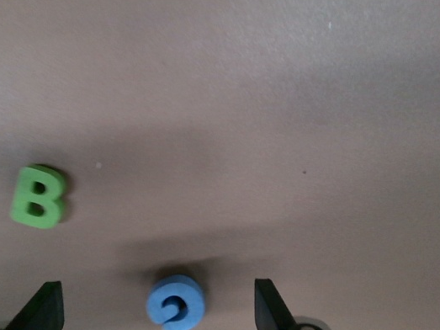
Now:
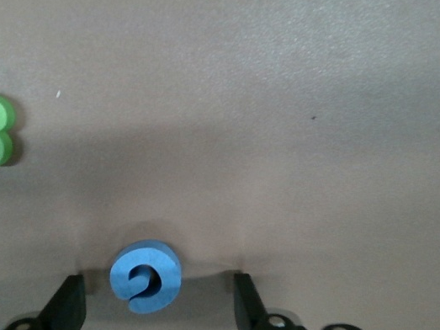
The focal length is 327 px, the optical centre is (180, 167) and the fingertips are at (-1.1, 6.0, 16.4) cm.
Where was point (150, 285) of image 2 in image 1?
[180, 312]
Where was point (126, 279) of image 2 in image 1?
[160, 308]
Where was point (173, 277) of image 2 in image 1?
[198, 304]
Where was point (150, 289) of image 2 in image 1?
[179, 314]
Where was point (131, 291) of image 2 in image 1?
[164, 317]
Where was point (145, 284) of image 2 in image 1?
[176, 311]
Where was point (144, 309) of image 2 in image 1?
out of view
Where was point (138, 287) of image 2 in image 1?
[170, 313]
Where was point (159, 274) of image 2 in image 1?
[186, 302]
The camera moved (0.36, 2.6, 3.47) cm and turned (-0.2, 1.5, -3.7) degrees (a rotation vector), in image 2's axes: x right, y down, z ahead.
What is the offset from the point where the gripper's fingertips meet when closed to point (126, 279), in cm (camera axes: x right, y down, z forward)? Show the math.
In image 1: (160, 308)
Lens distortion: small
Corrected for the turn = (160, 308) rotated by (0.2, -1.5, 3.7) degrees = (142, 305)
Parallax in y = 305 - 279 = 26 px
Pixels from centre = 305 - 167 = 138 px
Depth = (focal length × move down - pixels from centre × move ahead) / parallax = (327 × 2.6 - 138 × 3.47) / 26 = (850.2 - 478.86) / 26 = 371.34 / 26 = 14.3 cm
Right of the camera = (x - centre x) × depth / focal length = (126 - 180) × 14.3 / 327 = -2.4 cm
Down from the camera = (y - centre y) × depth / focal length = (279 - 167) × 14.3 / 327 = 4.9 cm
Offset = (right, down, depth) - fingertips = (-2.4, 4.9, 14.3) - (-1.1, 6.0, 16.4) = (-1.3, -1.1, -2.1) cm
Would the fingertips close on that exact spot? maybe
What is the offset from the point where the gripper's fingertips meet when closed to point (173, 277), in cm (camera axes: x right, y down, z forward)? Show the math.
In image 1: (198, 304)
Lens distortion: small
Corrected for the turn = (198, 304) rotated by (0.2, -1.5, 3.7) degrees = (181, 303)
Parallax in y = 303 - 277 = 26 px
Pixels from centre = 303 - 167 = 136 px
Depth = (focal length × move down - pixels from centre × move ahead) / parallax = (327 × 2.6 - 136 × 3.47) / 26 = (850.2 - 471.92) / 26 = 378.28 / 26 = 14.5 cm
Right of the camera = (x - centre x) × depth / focal length = (173 - 180) × 14.5 / 327 = -0.3 cm
Down from the camera = (y - centre y) × depth / focal length = (277 - 167) × 14.5 / 327 = 4.9 cm
Offset = (right, down, depth) - fingertips = (-0.3, 4.9, 14.5) - (-1.1, 6.0, 16.4) = (0.8, -1.1, -1.9) cm
Would the fingertips close on that exact spot? maybe
